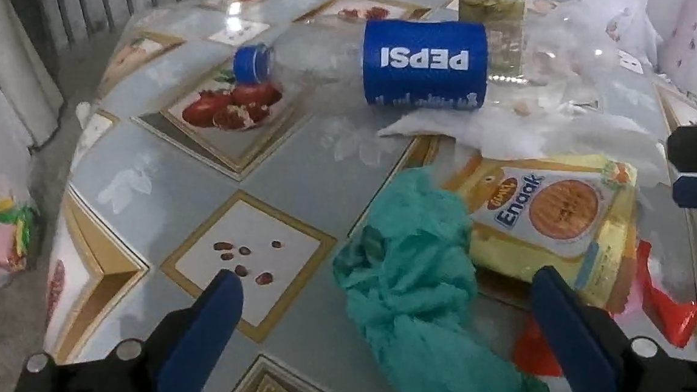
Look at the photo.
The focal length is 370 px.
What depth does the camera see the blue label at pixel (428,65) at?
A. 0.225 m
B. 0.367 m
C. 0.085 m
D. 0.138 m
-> A
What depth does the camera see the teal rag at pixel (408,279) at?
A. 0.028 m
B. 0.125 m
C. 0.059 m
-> B
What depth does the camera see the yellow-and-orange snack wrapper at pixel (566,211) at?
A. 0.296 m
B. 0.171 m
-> B
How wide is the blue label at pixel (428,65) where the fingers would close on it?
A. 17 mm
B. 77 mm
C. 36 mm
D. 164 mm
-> B
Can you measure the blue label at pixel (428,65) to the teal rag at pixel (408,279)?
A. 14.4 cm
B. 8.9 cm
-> A
